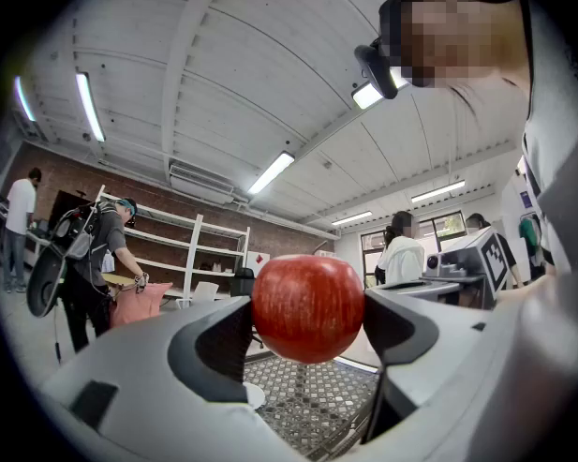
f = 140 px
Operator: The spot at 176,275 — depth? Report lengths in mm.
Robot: 1897 millimetres.
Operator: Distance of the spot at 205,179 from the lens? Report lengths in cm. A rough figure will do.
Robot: 204 centimetres.
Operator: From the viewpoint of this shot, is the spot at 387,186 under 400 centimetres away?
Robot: Yes.
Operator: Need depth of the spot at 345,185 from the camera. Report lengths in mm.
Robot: 2329 millimetres.
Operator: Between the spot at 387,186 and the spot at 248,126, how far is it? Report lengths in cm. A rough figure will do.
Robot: 252 centimetres.
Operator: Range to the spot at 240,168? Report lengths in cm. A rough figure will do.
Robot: 201 centimetres.
